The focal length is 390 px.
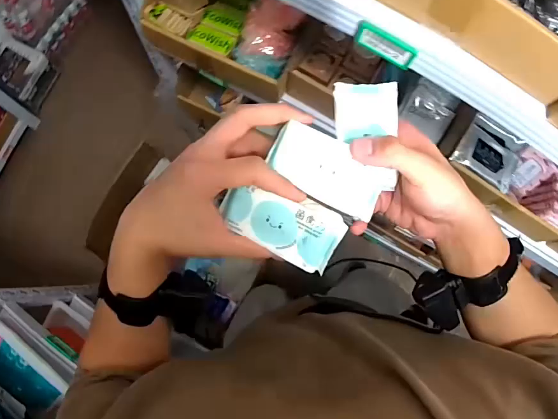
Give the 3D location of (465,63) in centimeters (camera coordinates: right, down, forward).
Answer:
(20.8, -15.9, 38.1)

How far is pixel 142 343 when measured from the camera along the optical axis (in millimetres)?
343

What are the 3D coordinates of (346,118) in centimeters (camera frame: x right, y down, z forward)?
(5.1, -6.8, 28.8)

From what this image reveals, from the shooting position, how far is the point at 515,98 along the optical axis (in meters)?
0.382

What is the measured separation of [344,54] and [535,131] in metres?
0.401

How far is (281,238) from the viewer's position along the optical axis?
11.51 inches

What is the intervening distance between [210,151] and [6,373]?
0.655 metres

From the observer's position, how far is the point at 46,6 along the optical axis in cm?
133.8

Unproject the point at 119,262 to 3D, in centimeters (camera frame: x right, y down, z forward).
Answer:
(-13.7, 4.8, 31.7)

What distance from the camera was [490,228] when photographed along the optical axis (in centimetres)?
30.7

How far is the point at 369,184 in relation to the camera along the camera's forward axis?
0.943 feet

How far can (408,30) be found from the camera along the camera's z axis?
15.05 inches

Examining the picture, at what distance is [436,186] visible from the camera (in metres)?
0.272

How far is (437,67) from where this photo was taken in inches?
15.63
